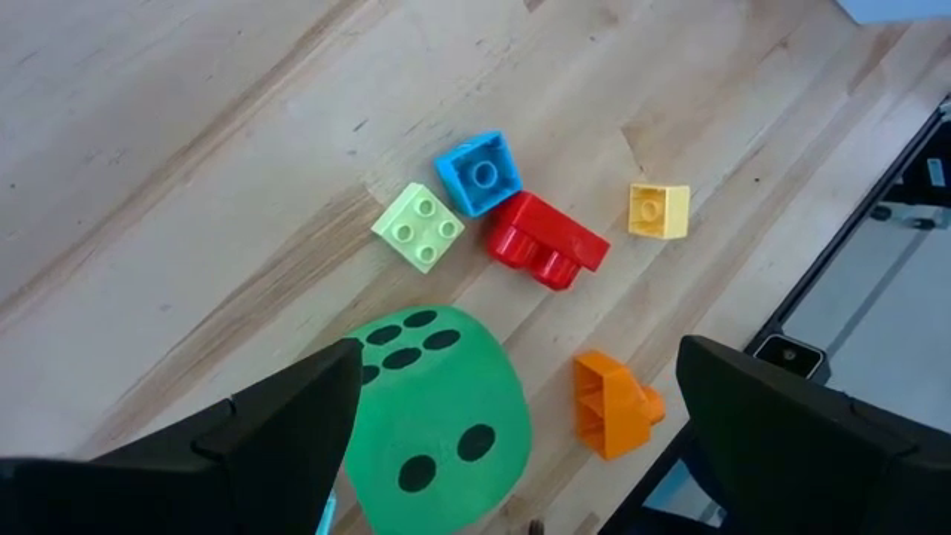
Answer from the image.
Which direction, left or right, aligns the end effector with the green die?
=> Left, judging by the image.
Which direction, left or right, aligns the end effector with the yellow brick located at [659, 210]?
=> Right, judging by the image.
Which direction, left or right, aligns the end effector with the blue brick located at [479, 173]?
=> Left, judging by the image.
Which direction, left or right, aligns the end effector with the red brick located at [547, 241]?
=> Right, judging by the image.
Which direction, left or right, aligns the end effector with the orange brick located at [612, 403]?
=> Right, judging by the image.
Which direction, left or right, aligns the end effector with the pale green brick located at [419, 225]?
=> Left, judging by the image.
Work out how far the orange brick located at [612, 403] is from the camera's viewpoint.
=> Close to 0.301 meters.
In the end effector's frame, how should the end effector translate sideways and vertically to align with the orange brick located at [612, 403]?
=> The gripper should go 0.073 meters right and 0.125 meters down.
